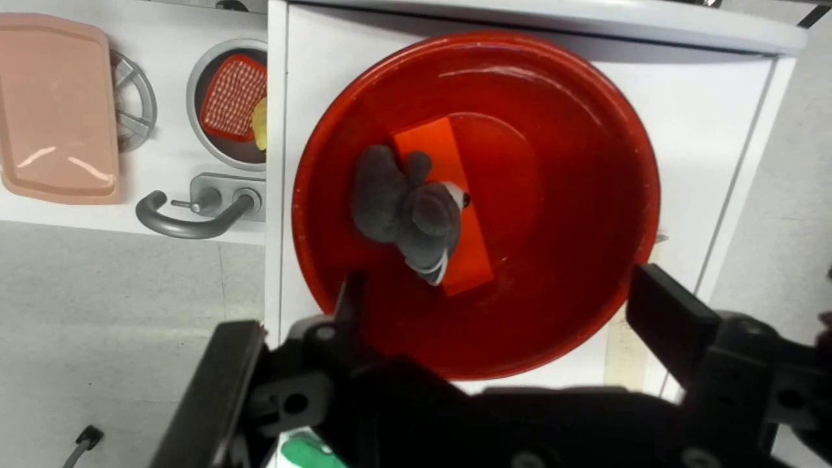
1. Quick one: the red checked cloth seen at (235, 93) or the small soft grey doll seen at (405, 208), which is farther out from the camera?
red checked cloth
